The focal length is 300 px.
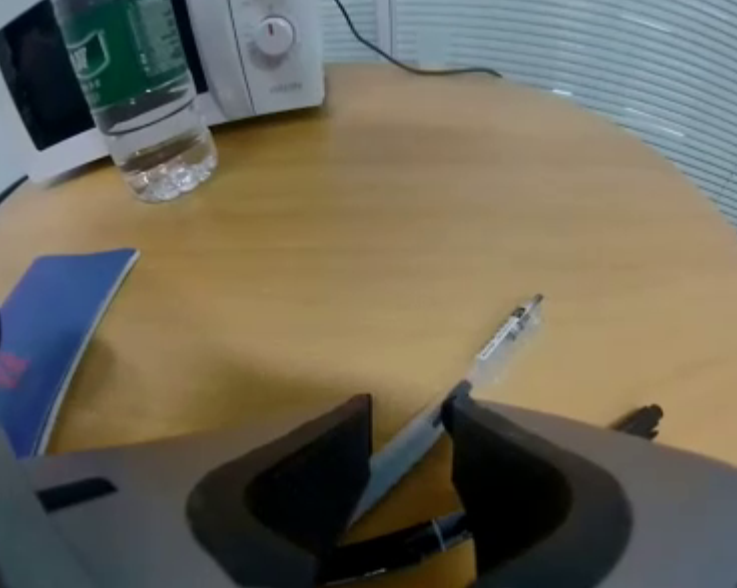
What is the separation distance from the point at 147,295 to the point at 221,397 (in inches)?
3.66

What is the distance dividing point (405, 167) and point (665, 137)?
0.664 m

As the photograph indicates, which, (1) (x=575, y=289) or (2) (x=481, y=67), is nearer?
(1) (x=575, y=289)

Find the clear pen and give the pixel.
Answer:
[501, 333]

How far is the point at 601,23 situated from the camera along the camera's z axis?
32.3cm

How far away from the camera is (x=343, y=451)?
9.2cm

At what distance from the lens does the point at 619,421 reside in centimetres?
9.9

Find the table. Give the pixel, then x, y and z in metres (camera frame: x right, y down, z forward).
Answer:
[655, 231], at (0.204, -0.038, 0.156)

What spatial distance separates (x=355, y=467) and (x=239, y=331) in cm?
8.8

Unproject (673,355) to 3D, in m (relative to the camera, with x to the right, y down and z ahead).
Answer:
(0.148, 0.037, 0.106)

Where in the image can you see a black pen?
(399, 543)

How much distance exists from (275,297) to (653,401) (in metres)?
0.191

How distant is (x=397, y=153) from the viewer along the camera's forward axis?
24.8cm

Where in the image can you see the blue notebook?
(35,333)

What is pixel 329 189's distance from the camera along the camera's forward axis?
22.0cm

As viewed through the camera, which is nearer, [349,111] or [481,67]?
[349,111]

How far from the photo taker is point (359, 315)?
0.149 meters

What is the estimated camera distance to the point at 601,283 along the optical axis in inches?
5.47

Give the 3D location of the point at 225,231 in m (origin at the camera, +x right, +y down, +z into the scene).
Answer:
(-0.100, -0.041, 0.202)

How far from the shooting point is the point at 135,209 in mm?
238

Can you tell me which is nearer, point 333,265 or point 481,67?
point 333,265
